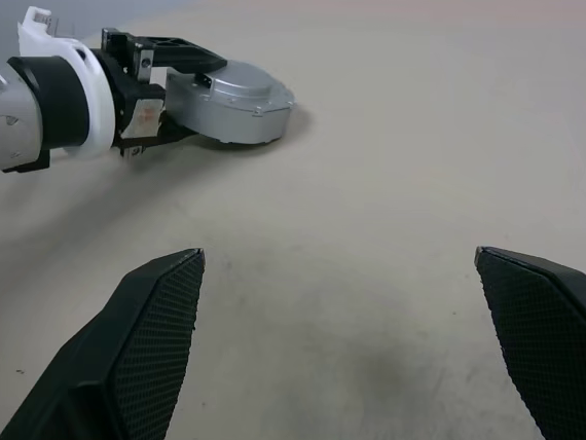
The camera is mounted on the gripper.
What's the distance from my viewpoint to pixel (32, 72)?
Approximately 20.2 centimetres.
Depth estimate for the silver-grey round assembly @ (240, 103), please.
Approximately 25.4 centimetres.
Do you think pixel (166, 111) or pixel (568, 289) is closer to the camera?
Pixel (568, 289).
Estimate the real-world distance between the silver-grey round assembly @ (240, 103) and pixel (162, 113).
Approximately 5.6 centimetres.
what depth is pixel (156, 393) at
Approximately 7.1 centimetres.
